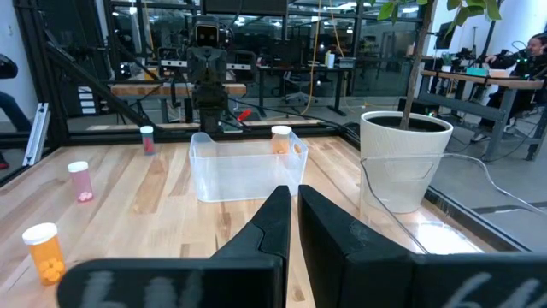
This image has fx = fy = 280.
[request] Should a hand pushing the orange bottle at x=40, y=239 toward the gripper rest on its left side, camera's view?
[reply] yes
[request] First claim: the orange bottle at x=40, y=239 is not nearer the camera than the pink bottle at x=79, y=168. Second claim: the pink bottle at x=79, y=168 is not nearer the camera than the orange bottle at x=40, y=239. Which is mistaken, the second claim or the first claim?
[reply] the first claim
